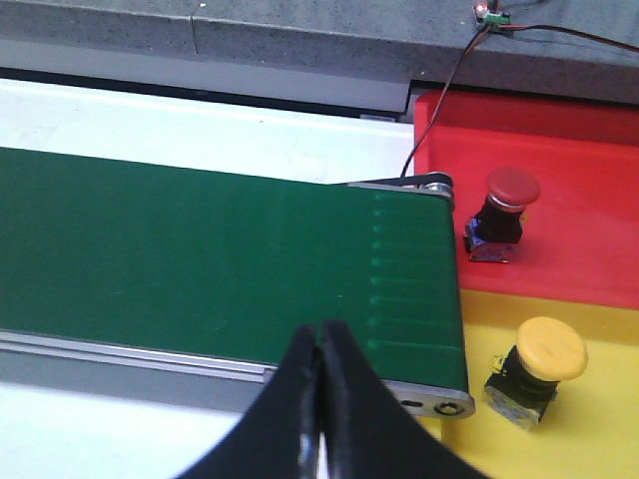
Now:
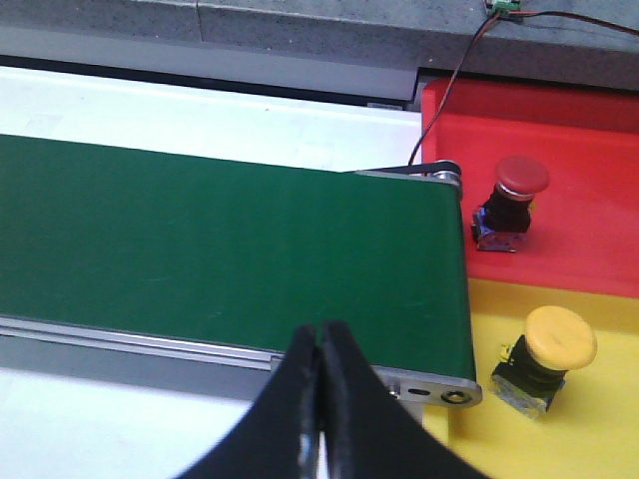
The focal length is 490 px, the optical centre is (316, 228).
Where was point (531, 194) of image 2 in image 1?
[522, 205]
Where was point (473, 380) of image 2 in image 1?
[466, 392]
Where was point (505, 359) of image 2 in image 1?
[498, 370]
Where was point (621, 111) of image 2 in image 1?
[610, 122]
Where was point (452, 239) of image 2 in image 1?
[445, 251]
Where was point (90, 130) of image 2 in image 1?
[84, 141]
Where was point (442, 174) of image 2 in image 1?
[434, 185]
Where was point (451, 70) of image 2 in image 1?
[443, 82]
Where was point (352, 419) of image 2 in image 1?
on the gripper
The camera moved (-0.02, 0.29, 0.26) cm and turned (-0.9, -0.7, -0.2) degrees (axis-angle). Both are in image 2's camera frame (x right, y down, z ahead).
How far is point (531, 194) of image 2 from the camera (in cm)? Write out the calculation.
In image 1: (522, 205)
Lens distortion: small
Corrected for the turn = (522, 205) rotated by (0.9, 0.7, 0.2) degrees = (529, 198)
Disparity in y = 198 - 194 = 4 px, too small to triangulate
Estimated depth ~ 35.0 cm
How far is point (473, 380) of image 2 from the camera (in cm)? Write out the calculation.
In image 1: (466, 392)
Lens distortion: small
Corrected for the turn = (466, 392) rotated by (0.9, 0.7, 0.2) degrees = (471, 385)
Disparity in y = 385 - 380 = 5 px, too small to triangulate
Estimated depth ~ 26.2 cm
